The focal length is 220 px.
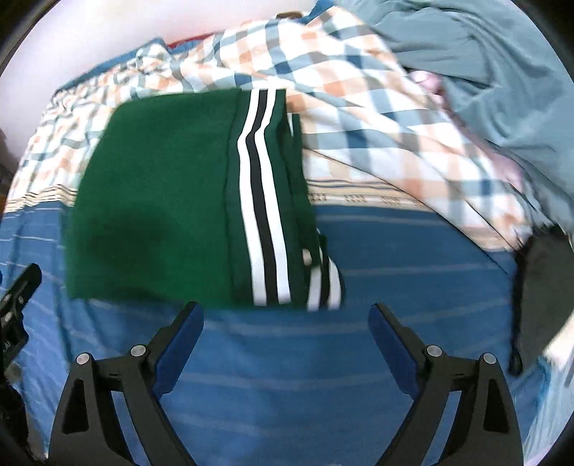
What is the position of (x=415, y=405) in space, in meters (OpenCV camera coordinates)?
(0.040, 0.050, 0.046)

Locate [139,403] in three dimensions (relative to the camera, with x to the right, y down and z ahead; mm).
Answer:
(-47, 51, 45)

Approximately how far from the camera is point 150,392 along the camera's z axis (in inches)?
2.03

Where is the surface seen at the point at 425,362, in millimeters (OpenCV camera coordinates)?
(52, 45, 63)

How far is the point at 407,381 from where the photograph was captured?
0.064 meters

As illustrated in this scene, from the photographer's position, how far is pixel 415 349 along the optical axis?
0.070 meters

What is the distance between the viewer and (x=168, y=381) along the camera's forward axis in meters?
0.067

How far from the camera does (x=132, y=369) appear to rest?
0.059 m

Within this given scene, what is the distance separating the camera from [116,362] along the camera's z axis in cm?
6.0

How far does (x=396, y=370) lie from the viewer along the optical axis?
0.074 meters

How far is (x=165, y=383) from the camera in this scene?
0.065 metres

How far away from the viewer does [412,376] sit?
2.42 inches
